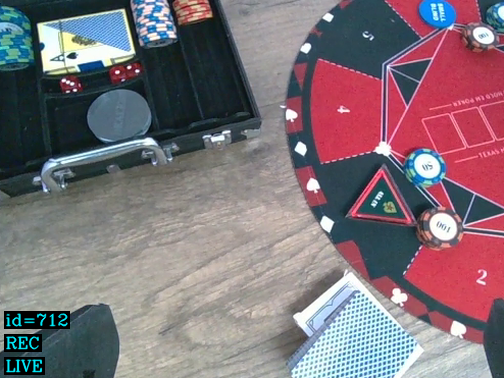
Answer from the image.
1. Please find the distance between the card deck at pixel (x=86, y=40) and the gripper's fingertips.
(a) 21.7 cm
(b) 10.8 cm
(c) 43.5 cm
c
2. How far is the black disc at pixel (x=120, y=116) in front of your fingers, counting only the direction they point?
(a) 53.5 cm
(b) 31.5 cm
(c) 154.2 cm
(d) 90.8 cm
b
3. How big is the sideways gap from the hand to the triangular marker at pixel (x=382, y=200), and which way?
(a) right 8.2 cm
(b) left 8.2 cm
a
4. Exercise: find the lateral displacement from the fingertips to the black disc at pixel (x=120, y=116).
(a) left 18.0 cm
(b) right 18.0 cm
a
